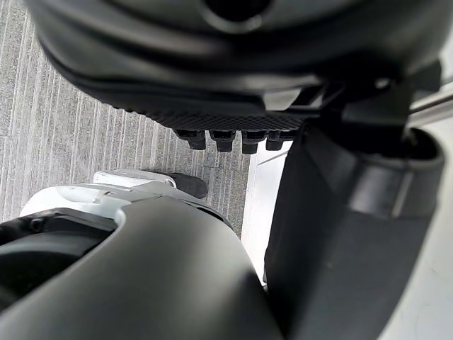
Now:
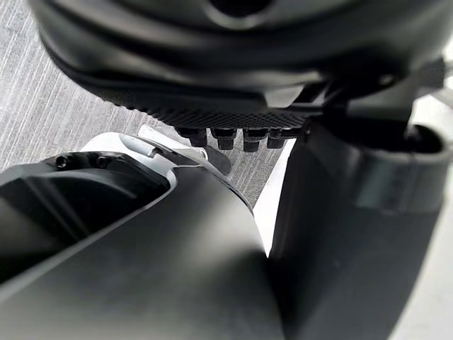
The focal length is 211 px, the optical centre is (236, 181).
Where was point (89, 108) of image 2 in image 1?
[44, 178]
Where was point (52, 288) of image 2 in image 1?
out of view
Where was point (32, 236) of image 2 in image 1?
out of view
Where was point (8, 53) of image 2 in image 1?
out of view
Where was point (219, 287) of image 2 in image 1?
out of view
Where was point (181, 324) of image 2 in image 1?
out of view
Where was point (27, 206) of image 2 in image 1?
out of view
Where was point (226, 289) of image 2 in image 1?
out of view
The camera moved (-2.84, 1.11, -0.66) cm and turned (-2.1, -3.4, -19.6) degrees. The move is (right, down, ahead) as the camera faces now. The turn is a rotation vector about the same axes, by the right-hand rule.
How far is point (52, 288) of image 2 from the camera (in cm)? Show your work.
Same point in image 1: out of view, so can't triangulate
Depth by eye ≈ 4.0 cm
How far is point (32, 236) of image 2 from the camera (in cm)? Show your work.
Same point in image 1: out of view, so can't triangulate
Depth by eye ≈ 8.8 cm
